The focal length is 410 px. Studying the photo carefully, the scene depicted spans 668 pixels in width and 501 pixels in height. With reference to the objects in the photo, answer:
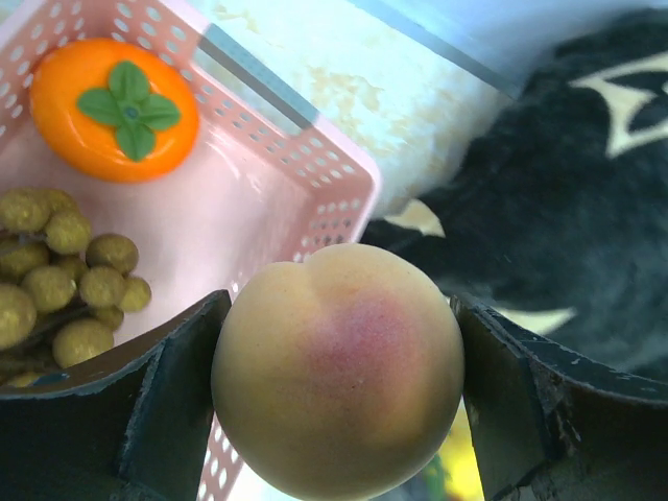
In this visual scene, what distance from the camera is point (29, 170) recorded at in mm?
246

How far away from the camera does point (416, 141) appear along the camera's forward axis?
418 millimetres

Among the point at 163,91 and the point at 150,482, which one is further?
the point at 163,91

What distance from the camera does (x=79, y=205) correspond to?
259mm

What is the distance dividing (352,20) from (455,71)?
0.455ft

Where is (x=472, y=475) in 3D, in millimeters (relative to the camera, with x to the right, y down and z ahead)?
(112, 189, 341)

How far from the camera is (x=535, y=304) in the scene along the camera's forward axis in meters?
0.321

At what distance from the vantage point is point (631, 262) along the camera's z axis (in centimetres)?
30.5

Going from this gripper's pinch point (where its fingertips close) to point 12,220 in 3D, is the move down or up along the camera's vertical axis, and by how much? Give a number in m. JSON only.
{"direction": "up", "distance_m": 0.033}

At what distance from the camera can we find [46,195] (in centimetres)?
21.1

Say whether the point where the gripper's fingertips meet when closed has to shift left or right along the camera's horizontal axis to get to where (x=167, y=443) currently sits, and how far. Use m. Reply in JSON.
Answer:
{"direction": "left", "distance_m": 0.042}

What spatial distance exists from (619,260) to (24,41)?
39.2 cm

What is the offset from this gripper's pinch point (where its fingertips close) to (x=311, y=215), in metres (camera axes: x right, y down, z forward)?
(-0.024, -0.049, 0.189)

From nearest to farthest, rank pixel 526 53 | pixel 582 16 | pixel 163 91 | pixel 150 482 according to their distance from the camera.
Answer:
pixel 150 482 < pixel 163 91 < pixel 582 16 < pixel 526 53

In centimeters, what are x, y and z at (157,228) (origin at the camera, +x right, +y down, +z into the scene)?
(-12.8, -1.6, 28.5)

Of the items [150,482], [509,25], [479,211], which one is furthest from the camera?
[509,25]

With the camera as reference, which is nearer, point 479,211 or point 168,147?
point 168,147

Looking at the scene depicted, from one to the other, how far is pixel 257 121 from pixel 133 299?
14.0 cm

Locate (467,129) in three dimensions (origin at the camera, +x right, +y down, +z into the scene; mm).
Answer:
(144, -137, 458)

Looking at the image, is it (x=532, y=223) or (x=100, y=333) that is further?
(x=532, y=223)

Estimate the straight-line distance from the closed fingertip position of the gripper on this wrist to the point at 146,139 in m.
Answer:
0.160

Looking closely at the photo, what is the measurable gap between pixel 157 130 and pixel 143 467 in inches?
7.82

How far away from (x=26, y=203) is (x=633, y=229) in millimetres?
383

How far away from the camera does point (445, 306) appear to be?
120mm

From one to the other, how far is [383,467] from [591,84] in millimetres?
388

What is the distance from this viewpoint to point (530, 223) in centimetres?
30.8

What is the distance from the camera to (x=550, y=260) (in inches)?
11.87
